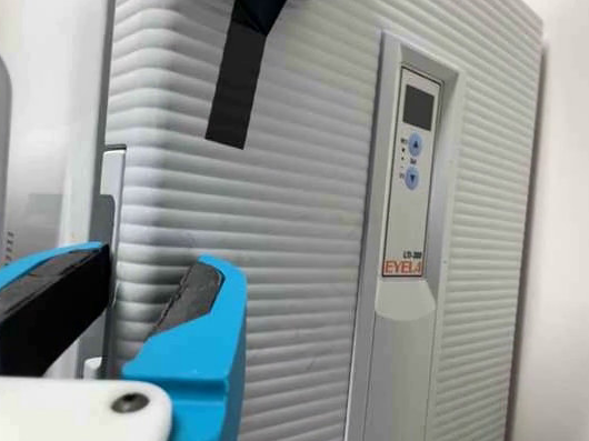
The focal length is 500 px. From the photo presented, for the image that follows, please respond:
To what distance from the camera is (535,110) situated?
1.064ft

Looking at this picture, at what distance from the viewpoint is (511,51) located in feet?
0.979

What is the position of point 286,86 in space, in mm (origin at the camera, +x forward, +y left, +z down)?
(195, 3, -52)

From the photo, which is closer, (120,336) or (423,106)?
(120,336)

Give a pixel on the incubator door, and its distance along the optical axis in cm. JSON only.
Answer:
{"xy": [287, 241], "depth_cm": 19.8}

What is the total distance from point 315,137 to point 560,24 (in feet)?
0.751

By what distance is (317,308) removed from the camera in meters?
0.210

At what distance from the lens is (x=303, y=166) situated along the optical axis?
0.202 metres

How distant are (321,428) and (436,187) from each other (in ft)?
0.429

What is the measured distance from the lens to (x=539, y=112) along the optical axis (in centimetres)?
33.9

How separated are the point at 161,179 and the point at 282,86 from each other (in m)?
0.063

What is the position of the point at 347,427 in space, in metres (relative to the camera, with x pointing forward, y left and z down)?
(0.225, -0.024, 0.093)

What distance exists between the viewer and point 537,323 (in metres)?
0.331

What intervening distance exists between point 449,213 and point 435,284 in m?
0.038

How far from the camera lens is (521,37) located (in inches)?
12.02

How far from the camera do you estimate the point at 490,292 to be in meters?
0.301

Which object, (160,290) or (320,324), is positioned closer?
(160,290)

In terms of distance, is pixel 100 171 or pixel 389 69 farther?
pixel 389 69
